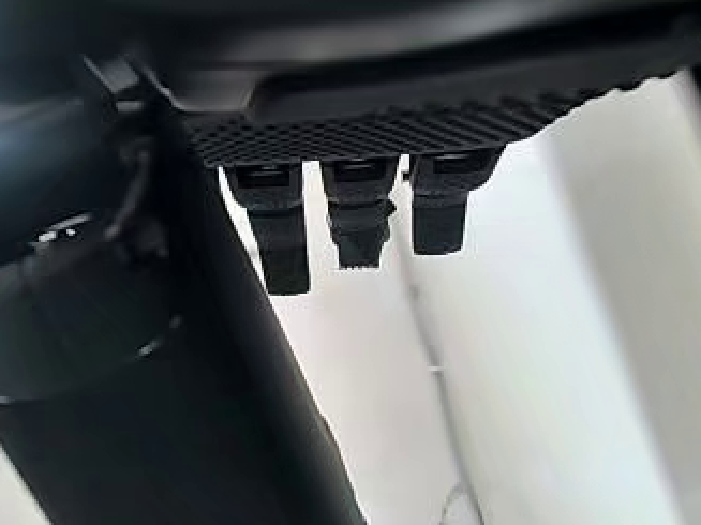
1. Okay, how far behind point <61, 500> does point <609, 348> sit? Give it in centimetres.
12.6
2. Nearer to camera: point <189, 296>, or point <629, 444>?
point <189, 296>
3. depth from camera for point <76, 193>
Give it in centimetres.
5.9
